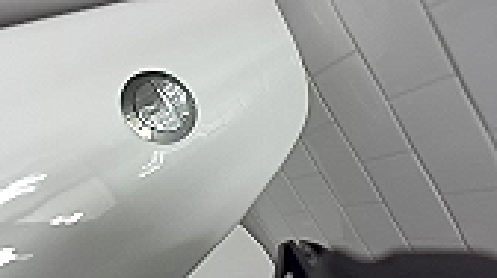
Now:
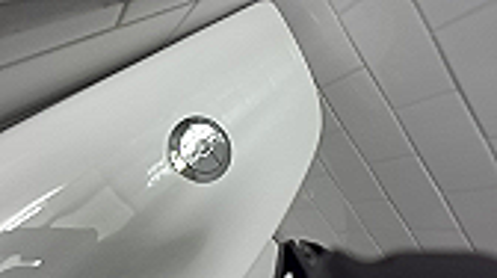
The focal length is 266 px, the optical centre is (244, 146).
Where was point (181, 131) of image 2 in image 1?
[138, 85]
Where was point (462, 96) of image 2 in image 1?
[462, 83]
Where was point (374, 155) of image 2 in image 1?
[367, 152]
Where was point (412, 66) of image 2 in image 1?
[408, 50]
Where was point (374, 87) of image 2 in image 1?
[368, 75]
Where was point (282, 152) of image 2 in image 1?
[259, 128]
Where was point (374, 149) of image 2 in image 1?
[367, 145]
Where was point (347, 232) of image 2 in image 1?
[339, 241]
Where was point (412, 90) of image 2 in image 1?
[408, 77]
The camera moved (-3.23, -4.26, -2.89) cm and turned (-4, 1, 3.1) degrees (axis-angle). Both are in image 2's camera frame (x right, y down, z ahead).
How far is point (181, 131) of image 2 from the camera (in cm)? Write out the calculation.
Match in image 1: (138, 85)
Lens distortion: small
Corrected for the turn = (138, 85) rotated by (4, -1, -3.1) degrees = (127, 71)
Disparity in y = 71 - 131 = -60 px
Pixels from centre = 71 - 146 = -75 px
Depth = (focal length × move down - pixels from centre × move ahead) / disparity = (266 × (-4.26) - (-75) × (-2.89)) / (-60) = (-1133.16 - 216.75) / (-60) = -1349.91 / (-60) = 22.5 cm
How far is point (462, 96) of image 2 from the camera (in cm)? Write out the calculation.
Match in image 1: (462, 83)
Lens distortion: small
Corrected for the turn = (462, 83) rotated by (4, -1, -3.1) degrees = (455, 52)
Disparity in y = 52 - 96 = -44 px
Pixels from centre = 52 - 146 = -94 px
Depth = (focal length × move down - pixels from centre × move ahead) / disparity = (266 × (-4.26) - (-94) × (-2.89)) / (-44) = (-1133.16 - 271.66) / (-44) = -1404.82 / (-44) = 31.9 cm
